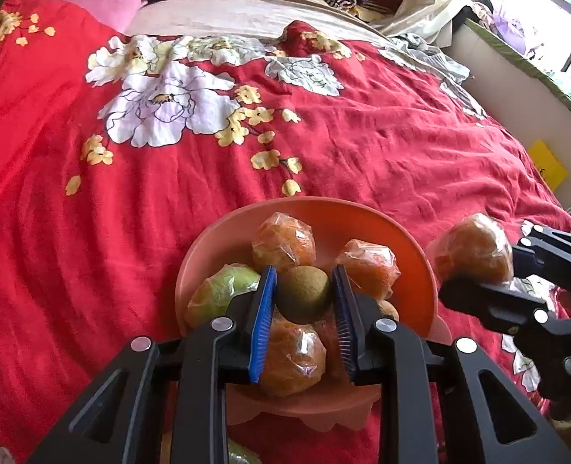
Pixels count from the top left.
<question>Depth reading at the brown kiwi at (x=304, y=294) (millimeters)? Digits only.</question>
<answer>109</answer>
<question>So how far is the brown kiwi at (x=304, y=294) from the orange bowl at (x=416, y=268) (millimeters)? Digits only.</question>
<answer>96</answer>
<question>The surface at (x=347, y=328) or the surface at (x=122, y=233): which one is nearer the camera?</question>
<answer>surface at (x=347, y=328)</answer>
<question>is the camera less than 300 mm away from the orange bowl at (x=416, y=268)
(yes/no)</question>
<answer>Yes.</answer>
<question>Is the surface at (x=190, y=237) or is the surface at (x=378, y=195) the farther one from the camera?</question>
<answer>surface at (x=378, y=195)</answer>
